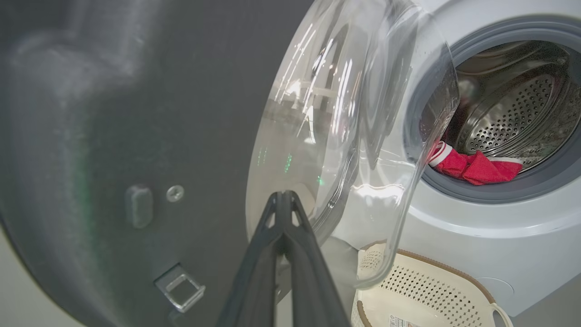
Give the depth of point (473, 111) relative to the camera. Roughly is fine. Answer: Approximately 64 cm
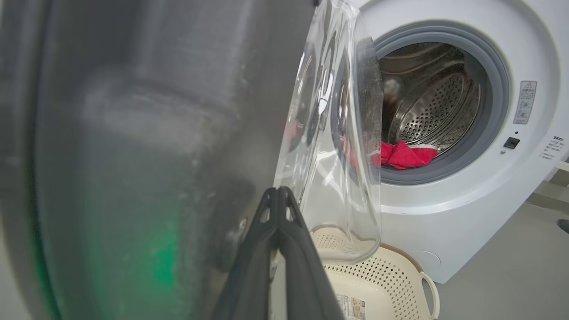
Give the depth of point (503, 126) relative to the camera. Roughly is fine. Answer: Approximately 40 cm
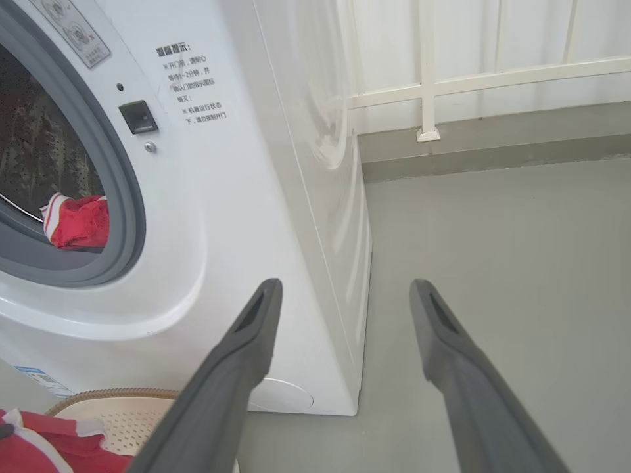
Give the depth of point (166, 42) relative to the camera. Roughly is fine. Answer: Approximately 18 cm
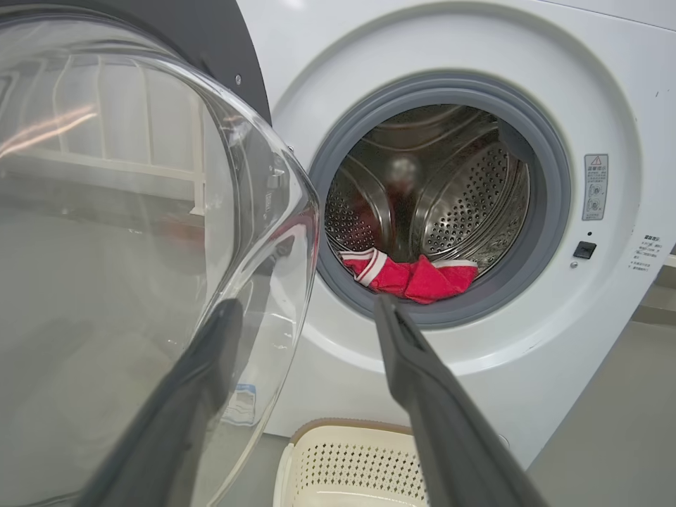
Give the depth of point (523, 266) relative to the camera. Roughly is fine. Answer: Approximately 46 cm
